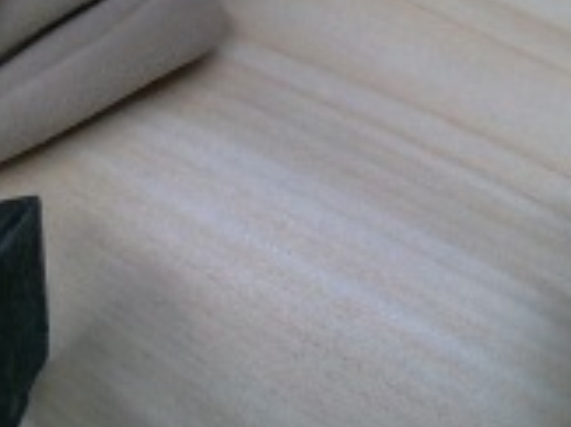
For the spot at pixel (x=246, y=358) and the spot at pixel (x=376, y=82), whose distance to the camera is larger?
A) the spot at pixel (x=376, y=82) B) the spot at pixel (x=246, y=358)
=> A
For the spot at pixel (x=285, y=383) and the spot at pixel (x=204, y=64), whose distance to the camera is larger?
A) the spot at pixel (x=204, y=64) B) the spot at pixel (x=285, y=383)
=> A
So how far away from us is the spot at pixel (x=78, y=141) in this picture?
A) 5.2 cm B) 8.0 cm C) 12.3 cm
=> C
If I'm looking through this camera, how far away is the spot at pixel (x=296, y=159)?
A) 12.3 cm B) 5.6 cm
=> A
The spot at pixel (x=257, y=57) is how far from the spot at pixel (x=296, y=159) in cm?
=> 2.2 cm
what depth is the spot at pixel (x=257, y=57) at
A) 13.2 cm B) 19.9 cm
=> A
